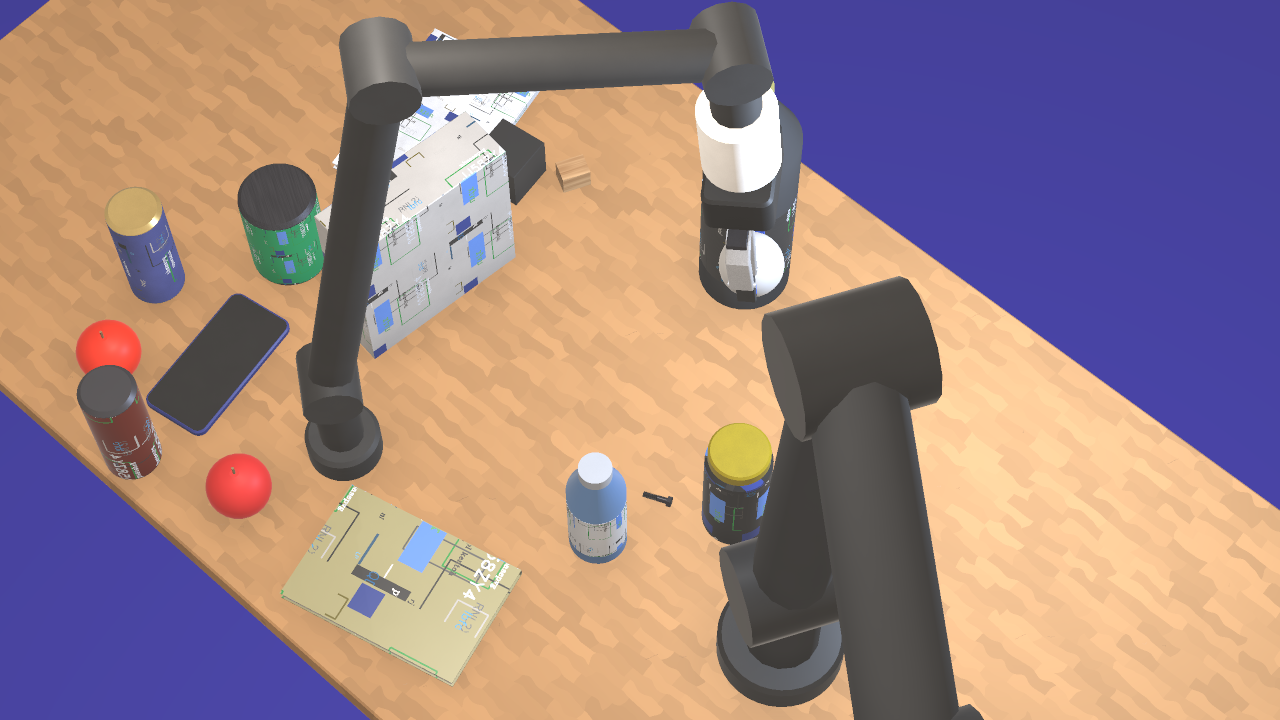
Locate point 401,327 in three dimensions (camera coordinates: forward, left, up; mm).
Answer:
(2272, 226, 31)

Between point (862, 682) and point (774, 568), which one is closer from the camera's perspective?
point (862, 682)

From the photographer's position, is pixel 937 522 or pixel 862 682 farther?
pixel 937 522

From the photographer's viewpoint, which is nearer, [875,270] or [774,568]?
[774,568]

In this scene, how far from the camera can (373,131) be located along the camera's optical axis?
1759mm

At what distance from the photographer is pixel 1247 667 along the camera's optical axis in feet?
6.99

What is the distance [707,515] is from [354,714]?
926 millimetres

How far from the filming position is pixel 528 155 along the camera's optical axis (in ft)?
7.64

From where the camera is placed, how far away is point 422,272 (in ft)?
7.29

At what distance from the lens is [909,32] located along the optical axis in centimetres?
342.2

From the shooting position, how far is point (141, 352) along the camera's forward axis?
2.26 m

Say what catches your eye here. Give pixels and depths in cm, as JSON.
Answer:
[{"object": "bottle", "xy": [596, 510], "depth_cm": 208.7}]

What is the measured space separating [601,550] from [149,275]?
0.51m

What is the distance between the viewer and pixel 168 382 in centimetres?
226.0

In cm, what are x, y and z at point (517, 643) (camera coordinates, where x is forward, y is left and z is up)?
(214.3, 11.0, -25.4)

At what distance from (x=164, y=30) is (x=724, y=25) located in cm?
88.0

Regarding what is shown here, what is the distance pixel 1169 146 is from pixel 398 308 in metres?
1.47

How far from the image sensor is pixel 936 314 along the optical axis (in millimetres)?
2303
